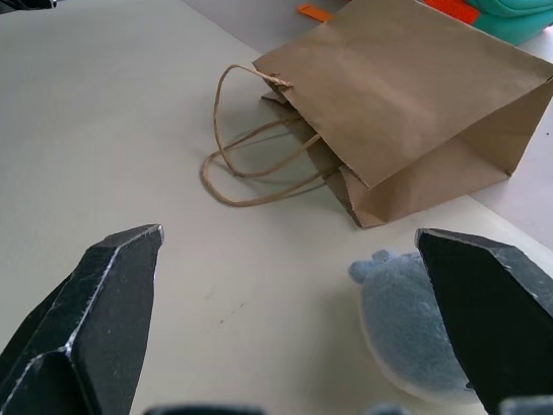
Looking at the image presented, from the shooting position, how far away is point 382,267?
0.216 m

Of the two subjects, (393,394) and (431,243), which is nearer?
(431,243)

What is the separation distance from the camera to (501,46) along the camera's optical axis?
11.34 inches

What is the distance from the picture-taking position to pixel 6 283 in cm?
26.0

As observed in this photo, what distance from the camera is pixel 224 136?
36.3cm

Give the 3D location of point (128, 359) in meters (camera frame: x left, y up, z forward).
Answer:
(0.027, -0.028, 0.074)

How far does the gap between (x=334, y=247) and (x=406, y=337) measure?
9.9 cm

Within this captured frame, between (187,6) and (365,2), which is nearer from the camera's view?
(365,2)

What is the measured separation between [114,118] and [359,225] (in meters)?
0.263

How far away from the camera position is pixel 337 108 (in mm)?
316

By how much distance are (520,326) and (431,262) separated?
32 millimetres

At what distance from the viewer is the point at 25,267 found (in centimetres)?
26.9

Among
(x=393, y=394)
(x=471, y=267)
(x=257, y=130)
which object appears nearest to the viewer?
(x=471, y=267)

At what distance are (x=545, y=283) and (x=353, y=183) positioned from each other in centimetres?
23.1

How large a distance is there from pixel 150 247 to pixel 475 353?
0.236 ft

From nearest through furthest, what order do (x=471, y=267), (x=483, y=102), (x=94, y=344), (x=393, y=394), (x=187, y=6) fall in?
(x=94, y=344) < (x=471, y=267) < (x=393, y=394) < (x=483, y=102) < (x=187, y=6)

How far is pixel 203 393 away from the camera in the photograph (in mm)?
212

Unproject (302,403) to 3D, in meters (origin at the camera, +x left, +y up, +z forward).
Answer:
(-0.013, -0.099, 0.205)

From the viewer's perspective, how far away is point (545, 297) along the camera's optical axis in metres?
0.067

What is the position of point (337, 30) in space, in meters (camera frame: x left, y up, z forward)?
(-0.058, 0.168, 0.376)

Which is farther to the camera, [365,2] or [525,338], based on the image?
[365,2]

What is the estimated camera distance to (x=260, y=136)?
0.361 metres

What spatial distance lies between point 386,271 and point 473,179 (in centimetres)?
14.6
